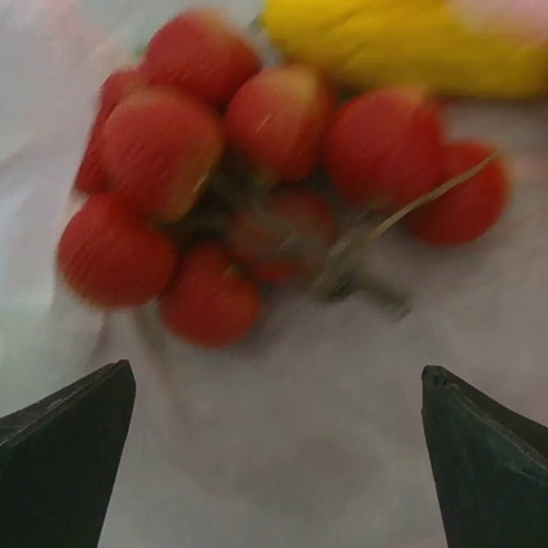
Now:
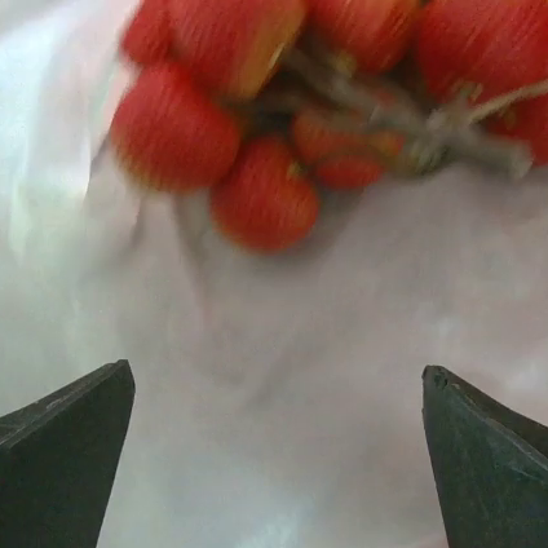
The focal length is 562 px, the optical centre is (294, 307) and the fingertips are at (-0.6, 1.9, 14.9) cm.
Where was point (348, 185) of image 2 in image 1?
[282, 284]
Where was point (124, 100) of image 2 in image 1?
[69, 228]
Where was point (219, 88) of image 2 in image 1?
[152, 213]
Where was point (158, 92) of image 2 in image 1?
[96, 219]
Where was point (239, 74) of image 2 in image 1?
[169, 199]
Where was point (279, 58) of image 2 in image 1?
[204, 181]
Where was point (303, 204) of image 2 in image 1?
[243, 299]
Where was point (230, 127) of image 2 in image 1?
[166, 244]
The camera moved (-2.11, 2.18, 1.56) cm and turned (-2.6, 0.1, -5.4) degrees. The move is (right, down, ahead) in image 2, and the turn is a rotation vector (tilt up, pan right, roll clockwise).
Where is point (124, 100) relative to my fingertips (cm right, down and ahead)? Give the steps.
Same point in image 1: (69, 228)
Lens distortion: small
With the camera's turn undone = (69, 228) rotated by (2.6, -0.1, 5.4) degrees = (76, 181)
Shift in y = 181 - 100 = 81 px
Pixels from centre = 181 - 307 = -126 px
Depth = (focal length * move down - pixels from centre * move ahead) / shift = (562 * 2.18 - (-126) * 1.56) / 81 = (1225.16 - (-196.56)) / 81 = 1421.72 / 81 = 17.6 cm
Right of the camera = (x - centre x) * depth / focal length = (124 - 294) * 17.6 / 562 = -5.3 cm
Down from the camera = (y - centre y) * depth / focal length = (100 - 307) * 17.6 / 562 = -6.5 cm
Offset = (right, down, depth) - fingertips = (-5.3, -6.5, 17.6) - (-0.6, 1.9, 14.9) = (-4.7, -8.4, 2.7) cm
Between the fingers? no
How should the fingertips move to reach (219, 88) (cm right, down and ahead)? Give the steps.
Same point in image 1: (152, 213)
Lens distortion: small
With the camera's turn undone = (152, 213) rotated by (2.6, -0.1, 5.4) degrees = (160, 173)
Shift in y = 173 - 88 = 85 px
Pixels from centre = 173 - 307 = -134 px
Depth = (focal length * move down - pixels from centre * move ahead) / shift = (562 * 2.18 - (-134) * 1.56) / 85 = (1225.16 - (-209.04)) / 85 = 1434.2 / 85 = 16.9 cm
Right of the camera = (x - centre x) * depth / focal length = (219 - 294) * 16.9 / 562 = -2.3 cm
Down from the camera = (y - centre y) * depth / focal length = (88 - 307) * 16.9 / 562 = -6.6 cm
Offset = (right, down, depth) - fingertips = (-2.3, -6.6, 16.9) - (-0.6, 1.9, 14.9) = (-1.7, -8.5, 2.0) cm
Between the fingers? no
